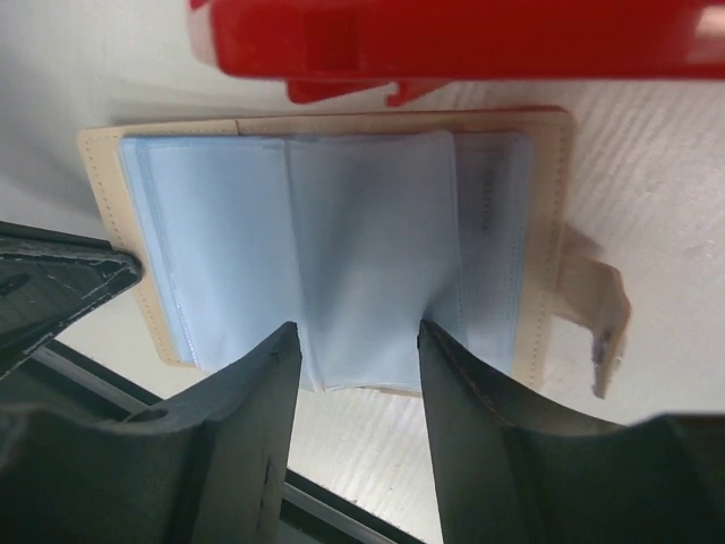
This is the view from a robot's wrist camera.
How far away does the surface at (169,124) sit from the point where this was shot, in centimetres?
15.5
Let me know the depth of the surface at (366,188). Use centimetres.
14.3
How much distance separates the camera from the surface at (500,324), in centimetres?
15.2
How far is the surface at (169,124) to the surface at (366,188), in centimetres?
7.5
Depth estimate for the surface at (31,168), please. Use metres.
0.184
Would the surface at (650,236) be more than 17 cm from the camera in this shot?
no
